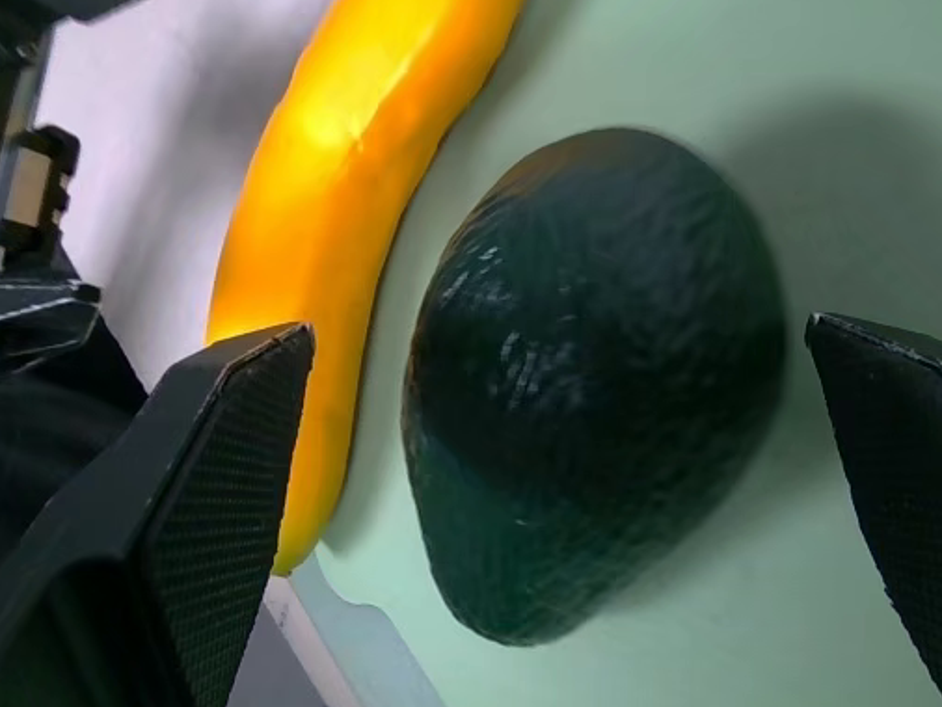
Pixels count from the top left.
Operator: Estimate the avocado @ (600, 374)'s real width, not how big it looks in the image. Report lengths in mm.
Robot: roughly 68 mm
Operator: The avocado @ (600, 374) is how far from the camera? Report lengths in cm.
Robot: I'd say 9.3 cm.
